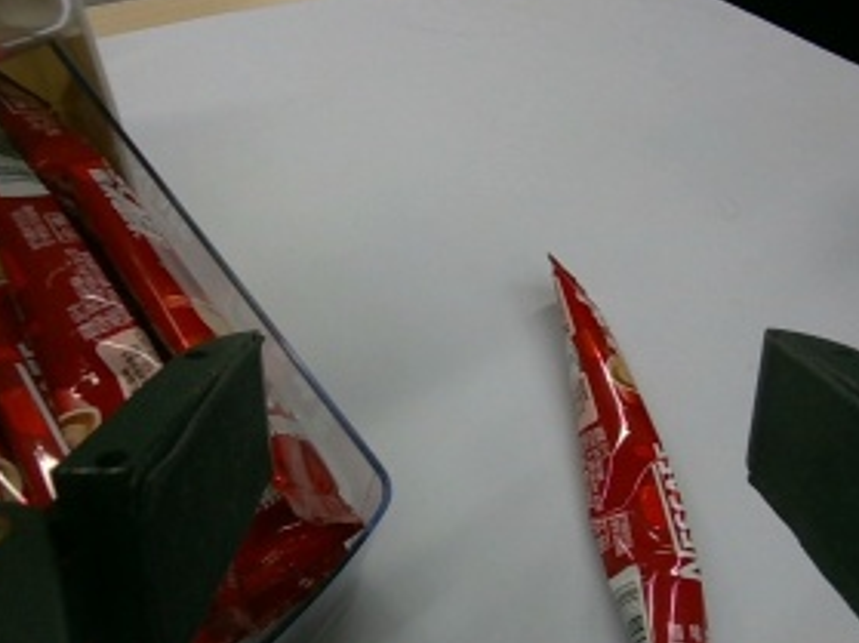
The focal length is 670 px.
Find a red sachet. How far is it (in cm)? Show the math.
Position in the image: (638, 509)
Edge pixels: (588, 484), (668, 464)
Span in the image = sqrt((668 - 588)**2 + (484 - 464)**2) = 82 px
True span ~ 2.2 cm
Distance = focal length * true span / span in the image = 670 * 2.2 / 82 = 18.0 cm
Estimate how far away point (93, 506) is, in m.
0.06
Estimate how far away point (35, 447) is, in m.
0.13
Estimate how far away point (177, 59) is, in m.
0.34
